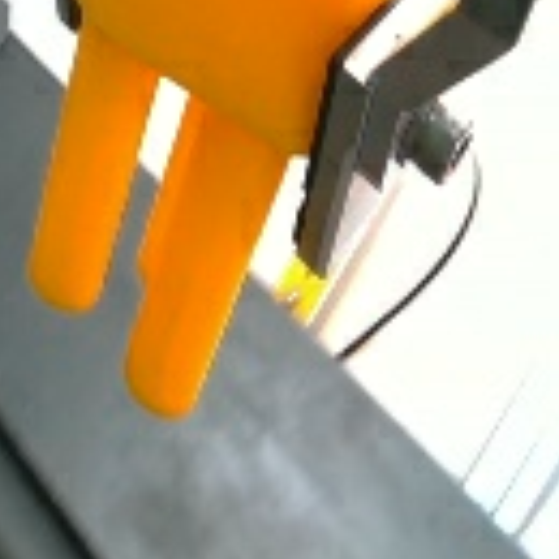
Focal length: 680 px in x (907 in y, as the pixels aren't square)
- Is the point at 492,350 further away from the camera than the point at 333,199? (Y/N)
- Y
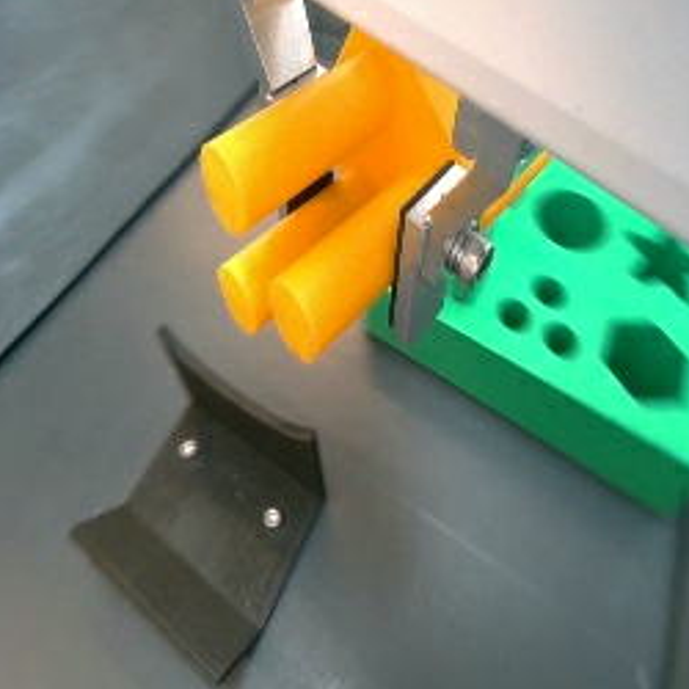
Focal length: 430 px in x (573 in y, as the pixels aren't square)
- Is the point at 147,241 further away from the camera than the point at 155,378? (Y/N)
- Y
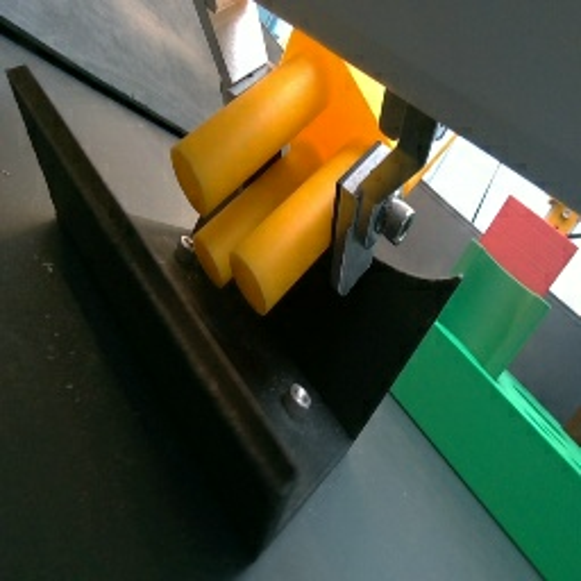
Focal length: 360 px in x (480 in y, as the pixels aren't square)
- Is the point at 219,166 further away from the camera than the point at 436,243? (Y/N)
- N
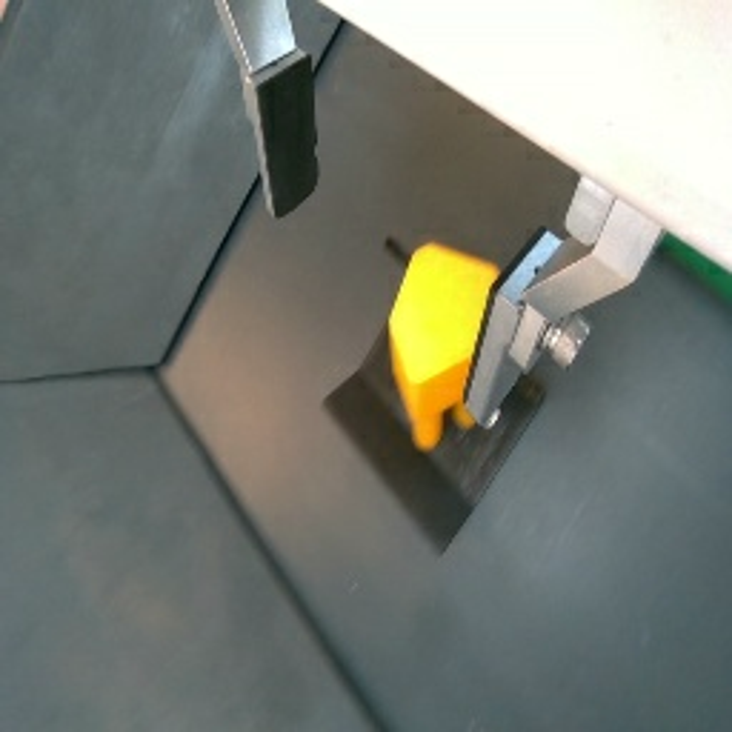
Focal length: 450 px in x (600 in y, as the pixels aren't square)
- Is the point at 647,487 further away from the camera than the point at 273,178? (Y/N)
- Y
